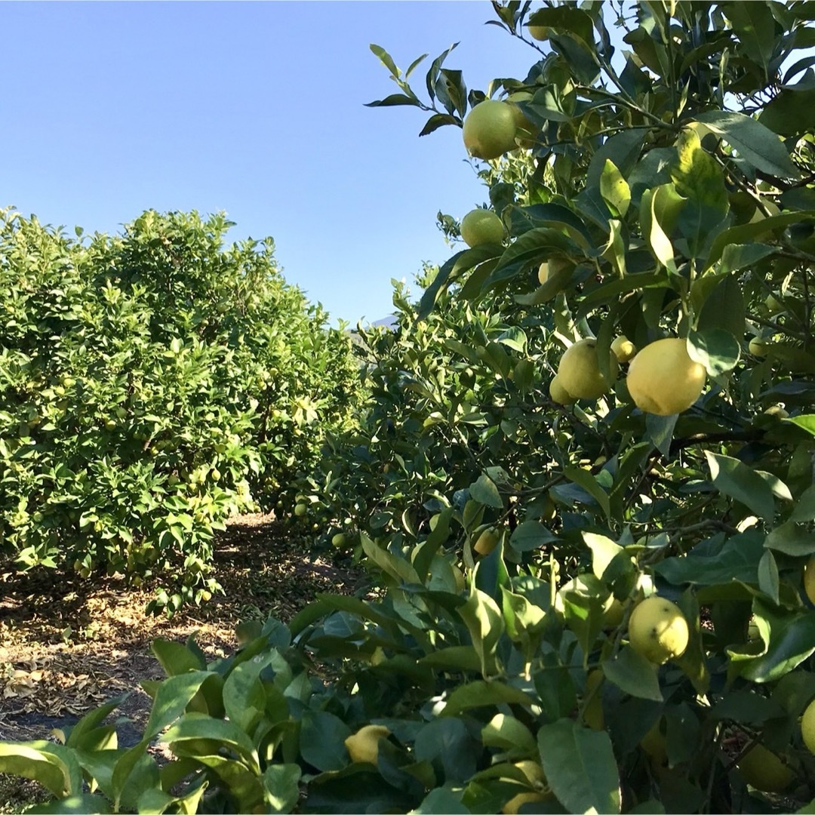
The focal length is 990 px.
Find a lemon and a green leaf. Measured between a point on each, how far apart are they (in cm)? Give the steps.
Lemon: at (665, 377), depth ≈ 87.1 cm
Green leaf: at (699, 189), depth ≈ 87.1 cm
Offset in the image plane ≈ 16.8 cm
Depth offset = 87.1 − 87.1 = 0.0 cm
Total distance = √(offset in the image plane² + depth offset²) = √(16.8² + 0.0²) = 16.8 cm
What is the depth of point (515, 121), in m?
1.172
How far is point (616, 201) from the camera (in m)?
0.898
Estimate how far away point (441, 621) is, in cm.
99.2
